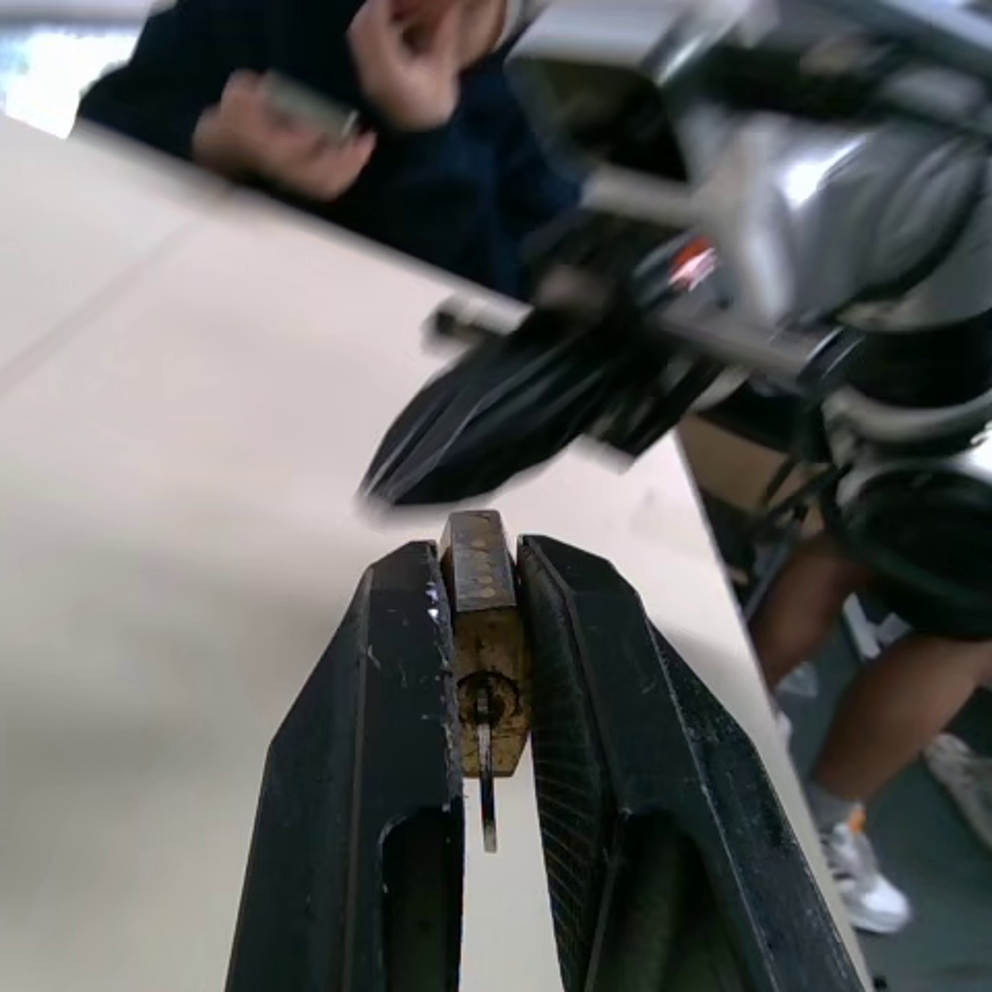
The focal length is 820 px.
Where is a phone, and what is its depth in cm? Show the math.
Position in the image: (290, 98)
Edge pixels: (264, 87), (357, 132)
Size in pixels = sqrt((357 - 264)**2 + (132 - 87)**2) = 103 px
Actual size ~ 7.5 cm
Distance = focal length * actual size / size in pixels = 820 * 7.5 / 103 = 59.7 cm
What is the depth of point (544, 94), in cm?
16.8
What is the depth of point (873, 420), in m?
0.28
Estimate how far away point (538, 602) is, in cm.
8.5
